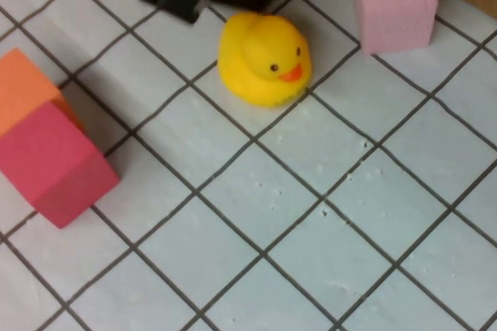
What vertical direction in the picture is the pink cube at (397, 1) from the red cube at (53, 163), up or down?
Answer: Up.
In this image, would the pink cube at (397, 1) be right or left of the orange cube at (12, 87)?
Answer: Right.
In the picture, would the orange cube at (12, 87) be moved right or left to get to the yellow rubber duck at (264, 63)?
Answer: Right.
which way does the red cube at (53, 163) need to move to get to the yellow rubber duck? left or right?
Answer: Right.
